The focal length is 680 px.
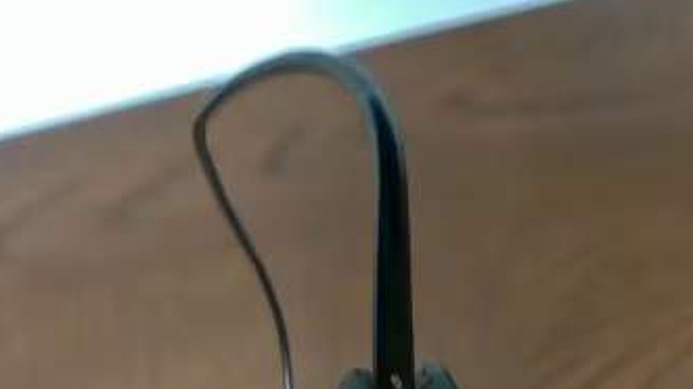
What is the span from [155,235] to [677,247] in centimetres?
41.5

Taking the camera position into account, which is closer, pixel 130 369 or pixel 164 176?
pixel 130 369

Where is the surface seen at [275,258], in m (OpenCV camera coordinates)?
(-0.056, 0.051, 0.548)

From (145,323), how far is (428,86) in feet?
0.99

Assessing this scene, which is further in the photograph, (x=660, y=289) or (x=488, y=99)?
(x=488, y=99)

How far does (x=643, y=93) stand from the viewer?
558 mm

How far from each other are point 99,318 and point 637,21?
518 mm

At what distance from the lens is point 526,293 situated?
0.51 metres

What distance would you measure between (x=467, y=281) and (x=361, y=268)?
8.4 cm

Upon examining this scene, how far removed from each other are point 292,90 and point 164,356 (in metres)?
0.24

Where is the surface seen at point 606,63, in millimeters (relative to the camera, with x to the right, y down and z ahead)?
(224, -113, 572)

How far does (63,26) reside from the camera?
1.648 feet

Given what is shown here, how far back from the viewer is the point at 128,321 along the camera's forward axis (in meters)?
0.54

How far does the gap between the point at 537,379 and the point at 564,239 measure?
11.0 cm

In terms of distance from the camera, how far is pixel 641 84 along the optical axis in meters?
0.56

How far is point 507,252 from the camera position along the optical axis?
0.53 meters

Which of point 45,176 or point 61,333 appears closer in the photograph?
point 61,333

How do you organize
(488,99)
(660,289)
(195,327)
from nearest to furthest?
1. (660,289)
2. (195,327)
3. (488,99)

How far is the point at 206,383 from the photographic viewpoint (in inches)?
20.41

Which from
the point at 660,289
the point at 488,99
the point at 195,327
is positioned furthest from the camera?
the point at 488,99

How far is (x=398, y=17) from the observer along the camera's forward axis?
0.57 meters

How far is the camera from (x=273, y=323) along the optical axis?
0.53 meters

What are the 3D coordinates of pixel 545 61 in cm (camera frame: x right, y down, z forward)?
(17.3, -11.5, 58.0)
